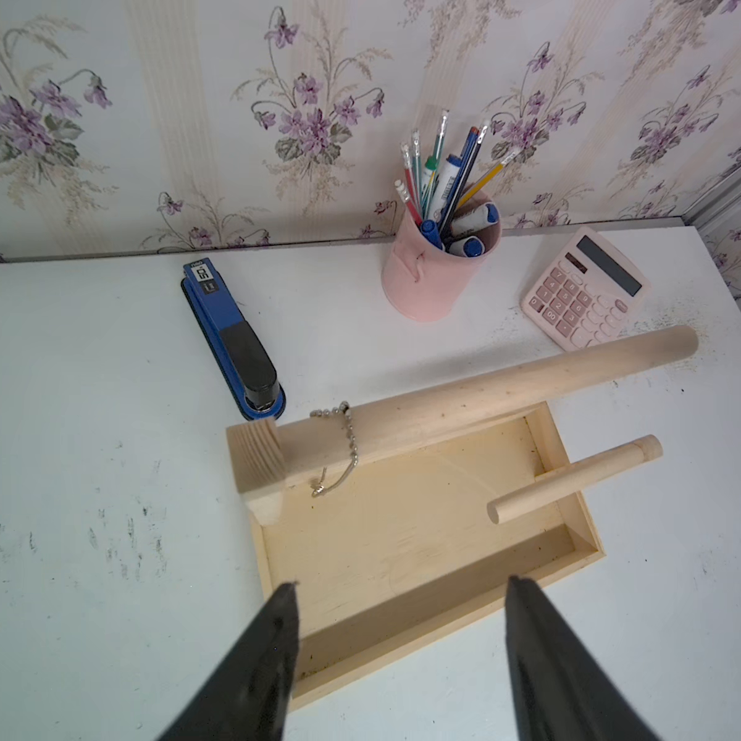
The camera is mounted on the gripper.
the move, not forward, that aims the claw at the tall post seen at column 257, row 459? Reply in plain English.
That's 5 cm to the left and 0 cm up.
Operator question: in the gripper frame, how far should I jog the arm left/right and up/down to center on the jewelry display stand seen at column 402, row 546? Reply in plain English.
Aligning the claw with the jewelry display stand seen at column 402, row 546 in the gripper's own frame takes 1 cm to the left and 22 cm down.
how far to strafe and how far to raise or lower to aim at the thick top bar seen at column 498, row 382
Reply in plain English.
You'd go 4 cm to the right and 0 cm up.
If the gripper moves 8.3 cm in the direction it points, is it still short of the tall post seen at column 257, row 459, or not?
no
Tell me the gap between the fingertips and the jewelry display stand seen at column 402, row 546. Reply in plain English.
It's 30 cm.
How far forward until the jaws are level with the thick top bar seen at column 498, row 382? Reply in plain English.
The thick top bar seen at column 498, row 382 is 10 cm ahead.
